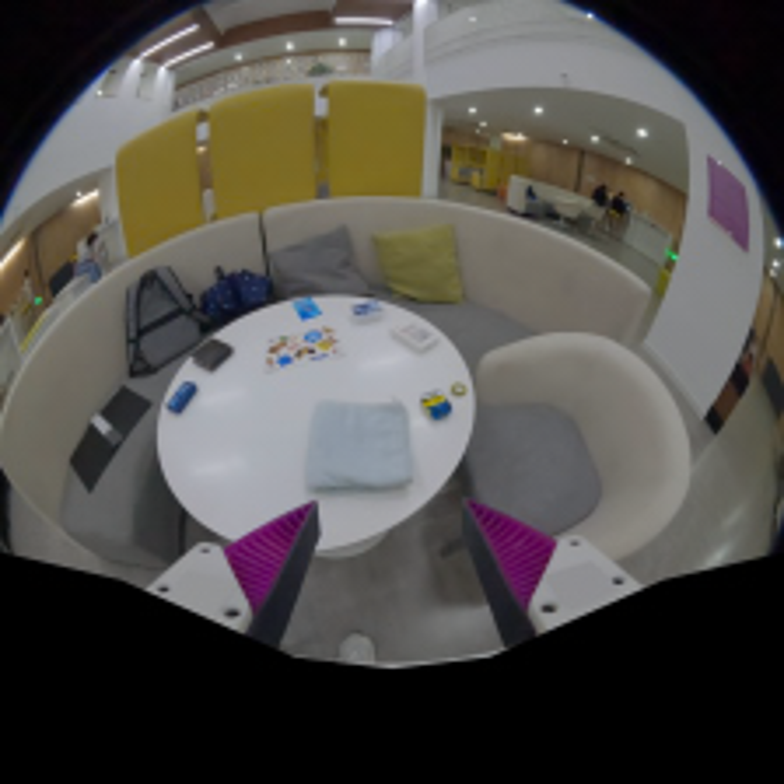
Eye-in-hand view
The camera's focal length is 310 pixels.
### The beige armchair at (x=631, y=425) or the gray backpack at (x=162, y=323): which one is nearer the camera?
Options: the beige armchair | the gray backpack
the beige armchair

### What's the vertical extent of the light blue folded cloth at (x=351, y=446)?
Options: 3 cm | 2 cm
2 cm

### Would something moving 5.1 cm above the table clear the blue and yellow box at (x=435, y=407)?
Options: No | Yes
Yes

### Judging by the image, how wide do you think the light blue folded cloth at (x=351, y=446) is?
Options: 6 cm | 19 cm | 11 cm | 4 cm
19 cm

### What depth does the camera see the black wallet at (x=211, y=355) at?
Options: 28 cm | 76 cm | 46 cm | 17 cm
76 cm

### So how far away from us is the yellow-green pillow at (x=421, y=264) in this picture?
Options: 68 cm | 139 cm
139 cm

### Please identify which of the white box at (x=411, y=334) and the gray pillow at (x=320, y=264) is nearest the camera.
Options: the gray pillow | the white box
the white box

